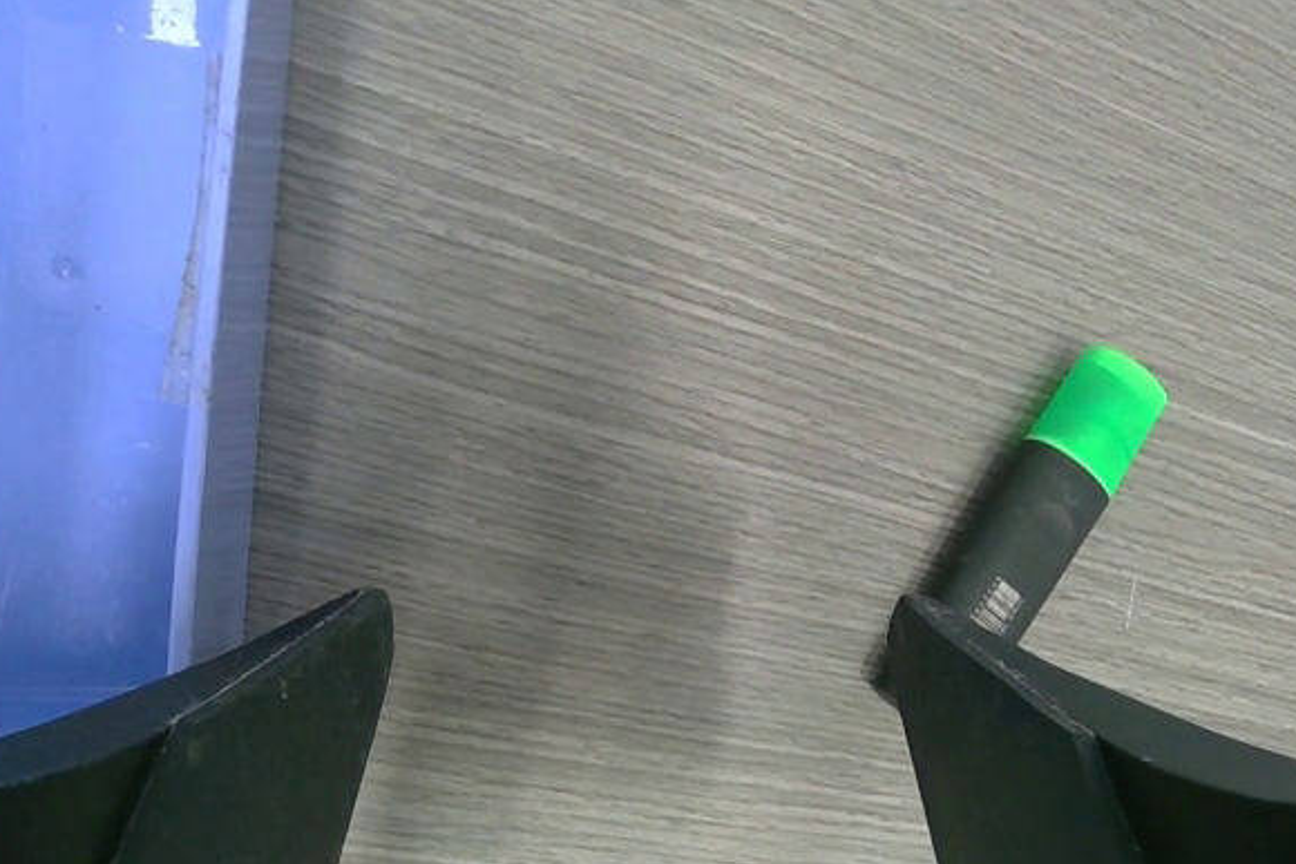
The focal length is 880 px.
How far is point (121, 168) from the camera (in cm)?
16.9
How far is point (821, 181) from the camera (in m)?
0.215
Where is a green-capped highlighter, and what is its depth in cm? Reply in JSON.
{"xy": [1060, 478], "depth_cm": 21.2}
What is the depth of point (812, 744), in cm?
20.6
